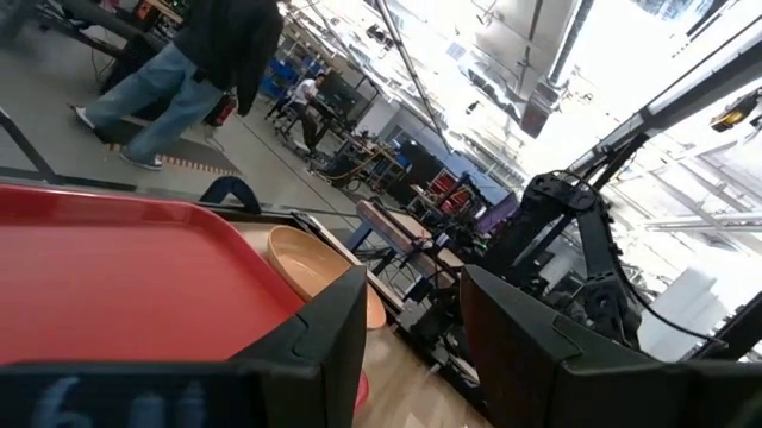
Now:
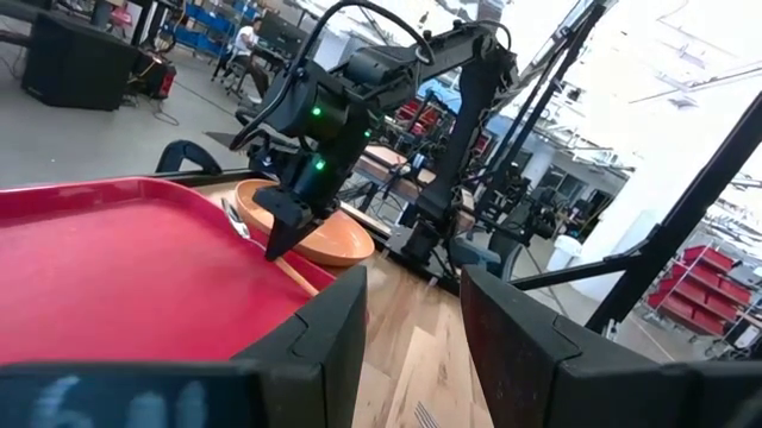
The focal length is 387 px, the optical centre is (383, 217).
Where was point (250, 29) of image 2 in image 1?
[312, 82]
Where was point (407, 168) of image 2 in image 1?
[430, 244]
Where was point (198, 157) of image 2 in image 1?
[243, 195]
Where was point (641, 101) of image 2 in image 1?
[672, 228]
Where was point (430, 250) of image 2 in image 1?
[439, 334]
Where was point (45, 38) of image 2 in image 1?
[133, 54]
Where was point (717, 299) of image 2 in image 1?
out of view
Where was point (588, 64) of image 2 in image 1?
[624, 182]
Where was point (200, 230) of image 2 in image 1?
[228, 265]
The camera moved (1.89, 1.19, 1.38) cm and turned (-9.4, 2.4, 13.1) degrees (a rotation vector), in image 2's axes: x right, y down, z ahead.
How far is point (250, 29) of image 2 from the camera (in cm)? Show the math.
Match in image 1: (312, 82)
Lens distortion: small
With the camera's turn undone = (312, 82) rotated by (9.4, -2.4, -13.1) degrees = (251, 28)
Parallax in x = 251 − 250 = 1 px, too small to triangulate
Estimated depth ≈ 491.9 cm
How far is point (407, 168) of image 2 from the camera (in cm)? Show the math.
Match in image 1: (430, 244)
Lens distortion: small
With the camera's turn undone = (430, 244) rotated by (9.4, -2.4, -13.1) degrees = (412, 171)
Parallax in x = 412 − 407 = 5 px, too small to triangulate
Estimated depth ≈ 176.7 cm
